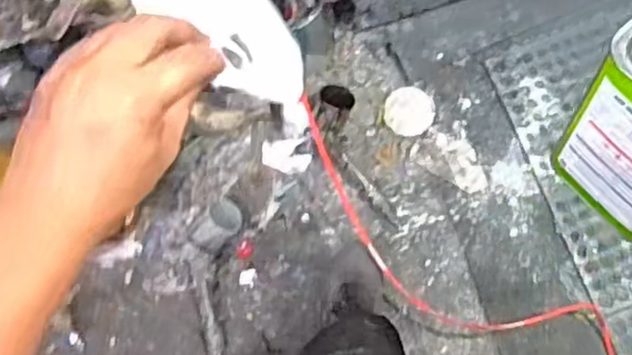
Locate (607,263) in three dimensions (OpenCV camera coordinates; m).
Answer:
(0.615, 0.183, 1.338)

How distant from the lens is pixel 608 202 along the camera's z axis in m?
0.511

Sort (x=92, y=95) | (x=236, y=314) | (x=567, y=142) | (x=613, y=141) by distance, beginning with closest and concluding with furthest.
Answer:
(x=92, y=95) < (x=613, y=141) < (x=567, y=142) < (x=236, y=314)

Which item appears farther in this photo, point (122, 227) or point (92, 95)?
point (122, 227)

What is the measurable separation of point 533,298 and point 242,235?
64.3 centimetres

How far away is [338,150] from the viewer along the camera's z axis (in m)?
1.435

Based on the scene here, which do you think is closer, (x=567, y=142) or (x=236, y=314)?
(x=567, y=142)

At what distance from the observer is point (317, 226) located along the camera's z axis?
1.482 m

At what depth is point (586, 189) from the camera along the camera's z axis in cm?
52.5

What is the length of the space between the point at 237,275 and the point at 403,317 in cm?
36.9

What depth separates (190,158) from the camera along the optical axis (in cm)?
157.7

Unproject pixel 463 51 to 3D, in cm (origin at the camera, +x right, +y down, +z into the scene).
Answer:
(34.7, -29.5, 148.7)

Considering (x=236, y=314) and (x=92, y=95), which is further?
(x=236, y=314)

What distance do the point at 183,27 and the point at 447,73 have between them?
1.166 meters

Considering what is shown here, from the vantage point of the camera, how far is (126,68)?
14.22 inches

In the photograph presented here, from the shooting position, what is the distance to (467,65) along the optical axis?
58.40 inches

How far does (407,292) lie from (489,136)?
39.2 cm

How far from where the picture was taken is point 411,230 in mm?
1441

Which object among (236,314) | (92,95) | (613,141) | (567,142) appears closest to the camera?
(92,95)

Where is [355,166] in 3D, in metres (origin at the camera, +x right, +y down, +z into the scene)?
(0.093, -0.027, 1.476)

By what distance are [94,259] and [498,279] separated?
2.890 feet

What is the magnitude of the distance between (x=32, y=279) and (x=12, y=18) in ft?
2.710

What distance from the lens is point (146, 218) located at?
61.49 inches
